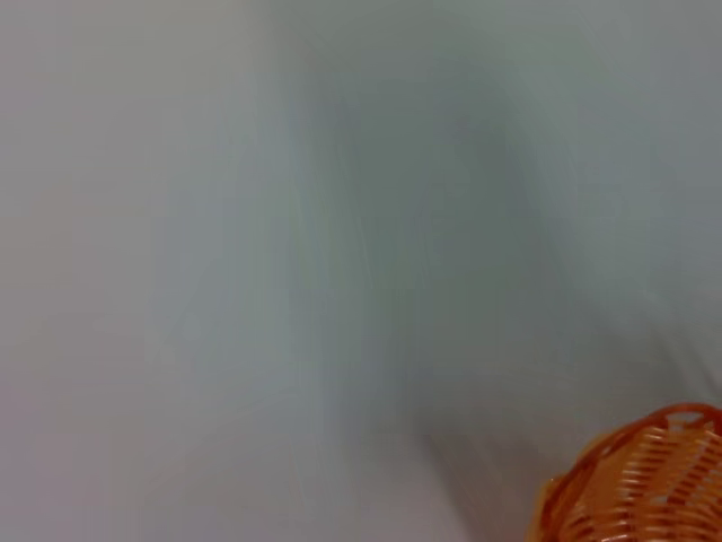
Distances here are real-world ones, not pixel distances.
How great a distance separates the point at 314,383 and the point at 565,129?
182mm

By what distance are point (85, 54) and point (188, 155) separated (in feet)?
0.19

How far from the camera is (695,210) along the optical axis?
350mm

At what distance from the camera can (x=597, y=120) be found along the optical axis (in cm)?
34.8

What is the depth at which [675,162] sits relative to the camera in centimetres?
35.6

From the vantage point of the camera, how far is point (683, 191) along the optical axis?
35.1cm

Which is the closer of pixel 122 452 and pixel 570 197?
pixel 122 452

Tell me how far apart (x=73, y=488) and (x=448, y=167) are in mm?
197

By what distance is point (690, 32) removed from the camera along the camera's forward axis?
1.287 feet

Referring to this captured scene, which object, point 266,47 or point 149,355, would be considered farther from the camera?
point 266,47

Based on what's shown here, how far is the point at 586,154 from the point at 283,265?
16.6cm

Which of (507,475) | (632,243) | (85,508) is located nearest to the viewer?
(85,508)

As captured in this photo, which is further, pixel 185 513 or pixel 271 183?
pixel 271 183

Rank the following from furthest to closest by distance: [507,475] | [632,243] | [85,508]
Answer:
[632,243] > [507,475] > [85,508]

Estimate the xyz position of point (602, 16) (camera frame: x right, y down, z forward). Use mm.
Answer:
(134, -139, 373)

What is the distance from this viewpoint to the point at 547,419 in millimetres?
286

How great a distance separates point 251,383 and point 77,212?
0.09 metres

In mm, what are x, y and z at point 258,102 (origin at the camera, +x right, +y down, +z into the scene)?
(-40, -73, 291)

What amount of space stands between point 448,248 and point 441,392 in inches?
2.46

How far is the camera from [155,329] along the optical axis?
24.8cm

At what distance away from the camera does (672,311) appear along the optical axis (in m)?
0.33

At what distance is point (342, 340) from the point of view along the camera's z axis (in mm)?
269

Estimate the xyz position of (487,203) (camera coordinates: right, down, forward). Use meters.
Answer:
(0.061, -0.032, 0.311)
